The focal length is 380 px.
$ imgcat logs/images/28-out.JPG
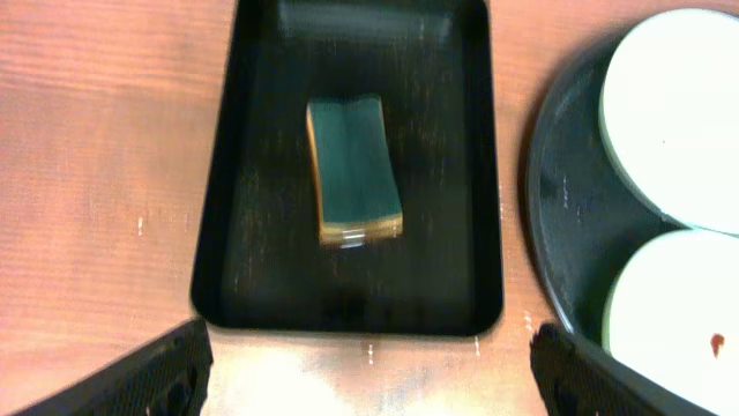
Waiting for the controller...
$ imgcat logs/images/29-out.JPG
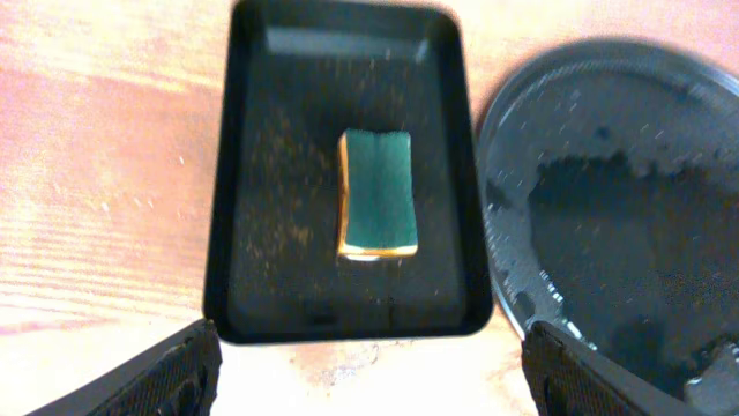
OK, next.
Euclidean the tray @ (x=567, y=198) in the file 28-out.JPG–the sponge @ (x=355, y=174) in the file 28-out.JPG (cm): 16.7
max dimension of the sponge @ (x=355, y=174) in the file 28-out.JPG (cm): 10.3
